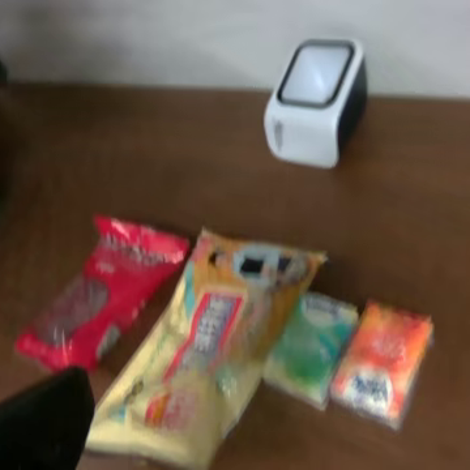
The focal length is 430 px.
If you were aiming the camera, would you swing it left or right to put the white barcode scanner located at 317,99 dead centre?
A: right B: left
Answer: A
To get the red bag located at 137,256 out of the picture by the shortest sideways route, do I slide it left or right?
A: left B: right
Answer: A
